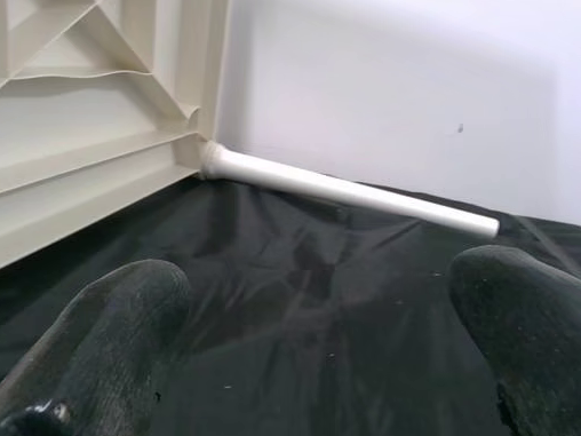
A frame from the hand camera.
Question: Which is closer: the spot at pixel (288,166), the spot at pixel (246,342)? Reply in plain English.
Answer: The spot at pixel (246,342) is closest.

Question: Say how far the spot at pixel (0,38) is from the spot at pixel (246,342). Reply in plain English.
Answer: Straight line: 253 mm.

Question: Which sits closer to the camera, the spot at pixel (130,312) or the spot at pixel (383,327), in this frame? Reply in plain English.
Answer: The spot at pixel (130,312) is the nearer one.

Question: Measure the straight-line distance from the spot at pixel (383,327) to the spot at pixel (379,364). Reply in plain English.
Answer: Looks like 56 mm.

